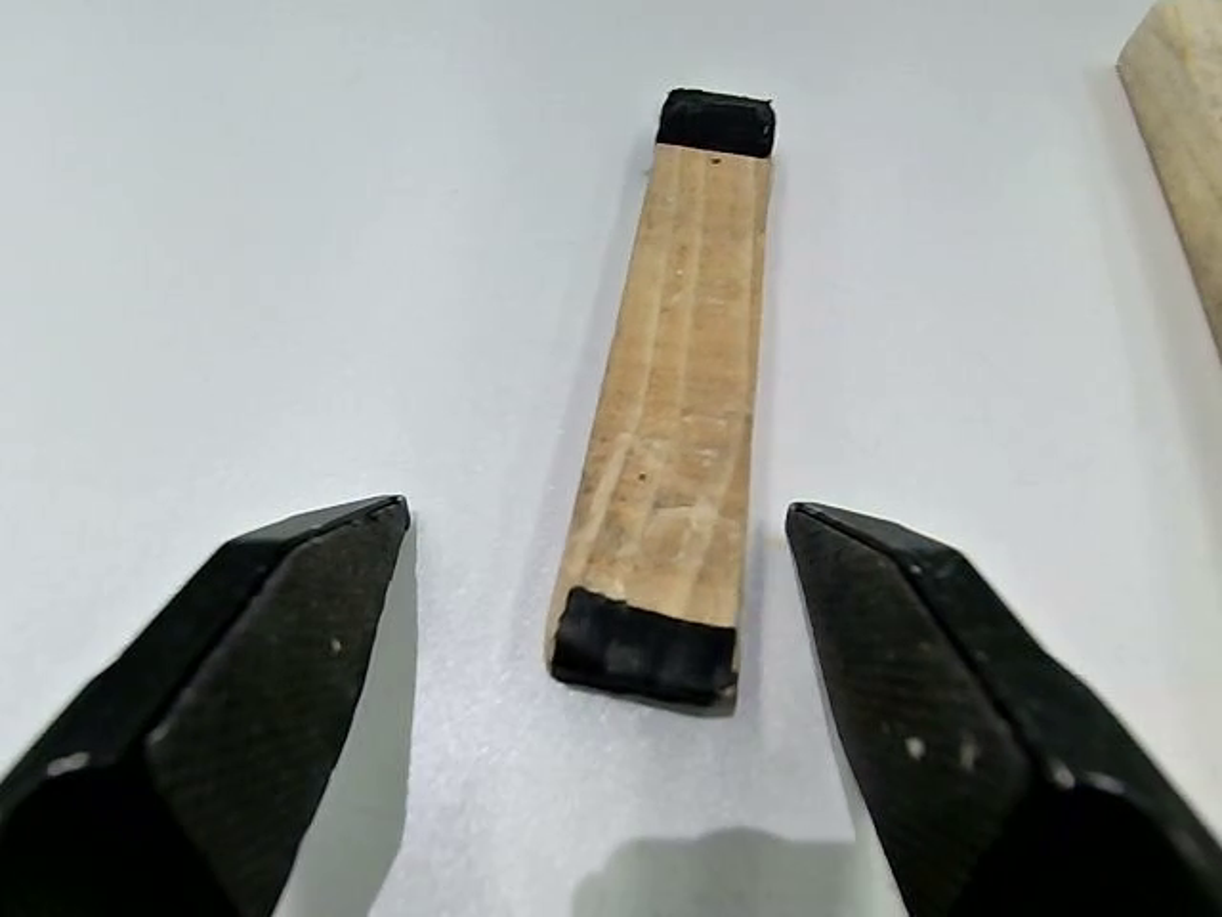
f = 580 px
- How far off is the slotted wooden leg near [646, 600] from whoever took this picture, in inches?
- 3.3 in from the camera.
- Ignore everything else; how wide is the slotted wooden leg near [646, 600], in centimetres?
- 2.6 cm, roughly.
